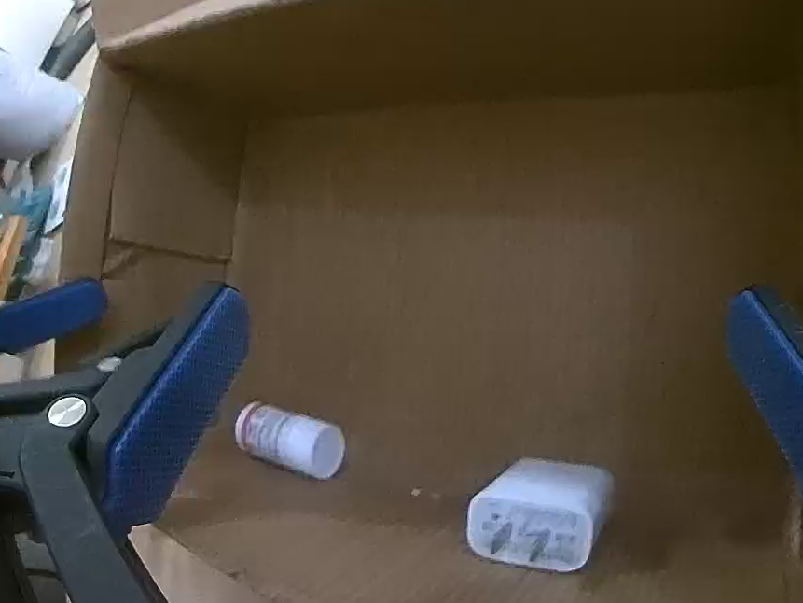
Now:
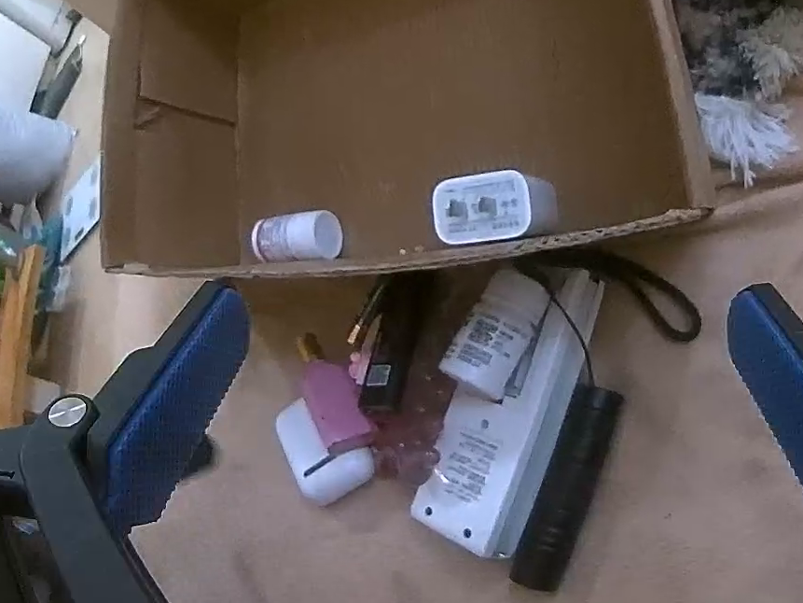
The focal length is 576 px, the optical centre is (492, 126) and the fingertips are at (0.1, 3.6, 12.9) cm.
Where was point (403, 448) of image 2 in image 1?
out of view
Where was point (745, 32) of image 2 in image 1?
out of view
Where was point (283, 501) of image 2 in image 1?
out of view
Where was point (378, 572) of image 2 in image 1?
out of view
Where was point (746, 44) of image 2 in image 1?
out of view
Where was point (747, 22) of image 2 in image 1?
out of view
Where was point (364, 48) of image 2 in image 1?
[402, 229]
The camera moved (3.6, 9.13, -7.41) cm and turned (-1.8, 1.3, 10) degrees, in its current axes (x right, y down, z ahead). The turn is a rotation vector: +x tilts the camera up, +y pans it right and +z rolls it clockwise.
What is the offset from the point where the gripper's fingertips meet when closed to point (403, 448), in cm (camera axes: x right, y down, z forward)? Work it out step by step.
Match in image 1: out of view, so can't triangulate
Depth ≈ 21.4 cm
Right of the camera ≈ -3.8 cm
Down from the camera ≈ 13.6 cm
From the fingertips = (right, down, depth) - fingertips = (-3.8, 13.6, 21.4) - (0.1, 3.6, 12.9) = (-3.9, 10.0, 8.5) cm
Between the fingers? no
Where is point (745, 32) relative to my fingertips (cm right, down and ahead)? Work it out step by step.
Match in image 1: out of view, so can't triangulate
Depth ≈ 23.6 cm
Right of the camera ≈ 11.3 cm
Down from the camera ≈ -4.2 cm
From the fingertips = (right, down, depth) - fingertips = (11.3, -4.2, 23.6) - (0.1, 3.6, 12.9) = (11.2, -7.8, 10.7) cm
Between the fingers? no
